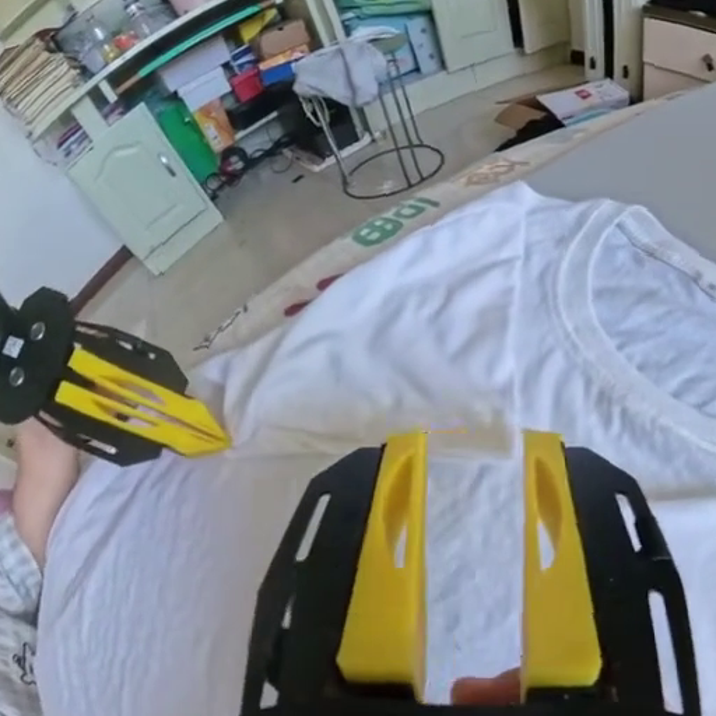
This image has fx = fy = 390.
At what distance from the camera does the spot at (492, 618) appear (centimeters)? Answer in JSON.
Answer: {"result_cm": 14.0}
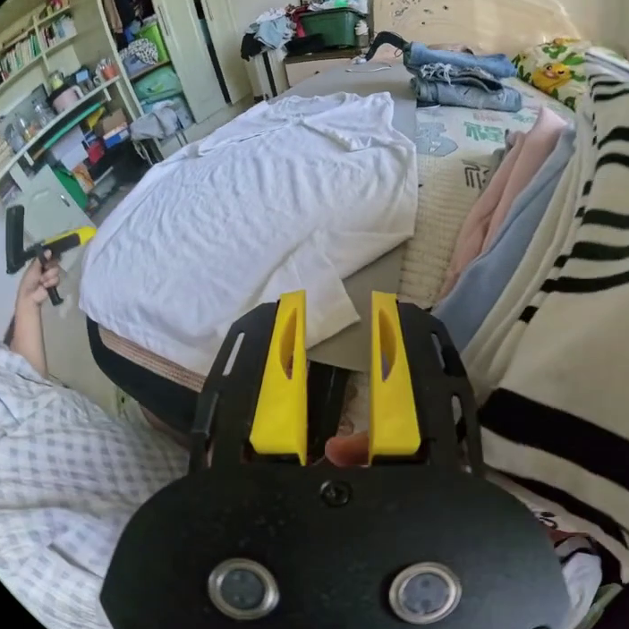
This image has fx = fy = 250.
At what distance from the camera does the spot at (344, 428) appear (centimeters)? Answer in JSON.
Answer: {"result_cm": 18.9}
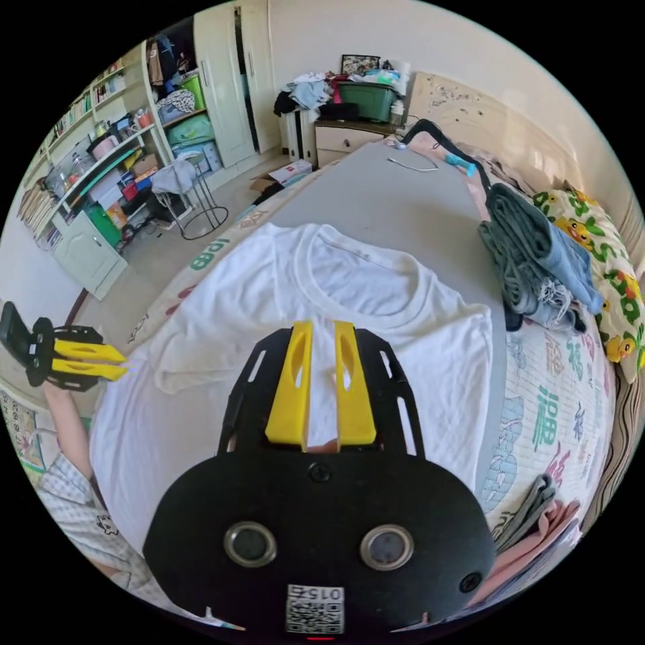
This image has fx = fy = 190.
At what distance from the camera does the spot at (215, 402) appear (centimeters)? Answer in JSON.
Answer: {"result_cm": 17.9}
